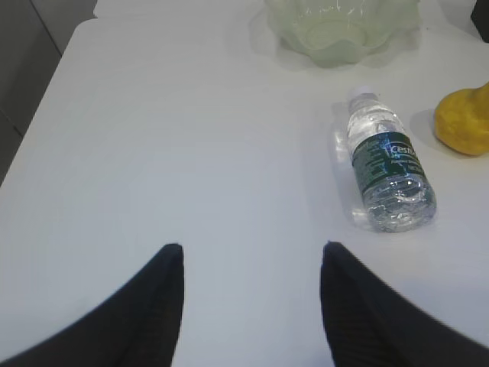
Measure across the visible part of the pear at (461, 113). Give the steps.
Actual span: about 6.8 cm
Edge pixels: (461, 89), (461, 153)
Apparent span = 153 - 89 = 64 px
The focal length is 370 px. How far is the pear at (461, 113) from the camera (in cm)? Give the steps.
Distance = focal length * actual span / apparent span = 370 * 6.8 / 64 = 39.3 cm
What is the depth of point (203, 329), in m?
0.331
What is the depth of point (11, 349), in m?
0.334
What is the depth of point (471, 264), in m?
0.348
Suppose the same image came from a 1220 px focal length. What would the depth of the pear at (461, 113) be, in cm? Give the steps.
Distance = focal length * actual span / apparent span = 1220 * 6.8 / 64 = 129.6 cm
